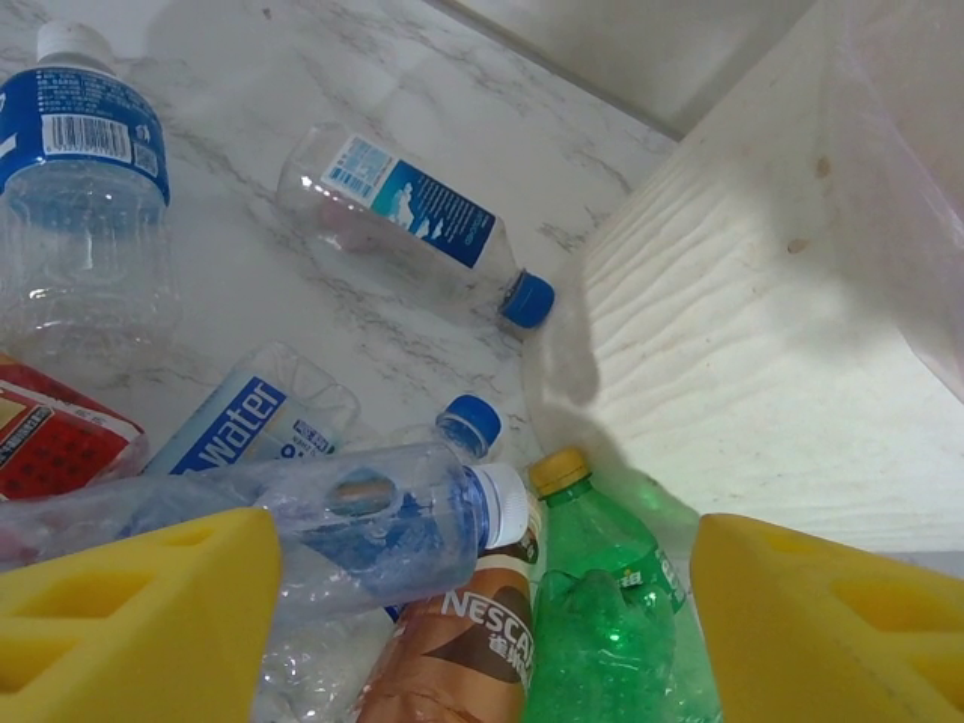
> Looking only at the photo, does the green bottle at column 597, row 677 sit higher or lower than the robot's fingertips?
Lower
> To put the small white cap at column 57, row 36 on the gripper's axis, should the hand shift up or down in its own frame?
Up
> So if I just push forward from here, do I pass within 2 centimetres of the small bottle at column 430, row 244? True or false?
False
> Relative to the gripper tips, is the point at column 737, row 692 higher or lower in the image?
Lower
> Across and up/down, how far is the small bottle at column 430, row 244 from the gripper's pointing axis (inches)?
1.2 inches left, then 1.1 inches down
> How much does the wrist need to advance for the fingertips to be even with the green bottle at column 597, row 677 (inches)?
2.7 inches
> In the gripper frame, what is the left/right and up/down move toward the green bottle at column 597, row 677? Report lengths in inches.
1.7 inches right, then 5.7 inches down
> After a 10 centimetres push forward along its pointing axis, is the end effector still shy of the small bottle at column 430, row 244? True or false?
True
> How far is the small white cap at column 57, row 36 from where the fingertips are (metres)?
0.310 metres
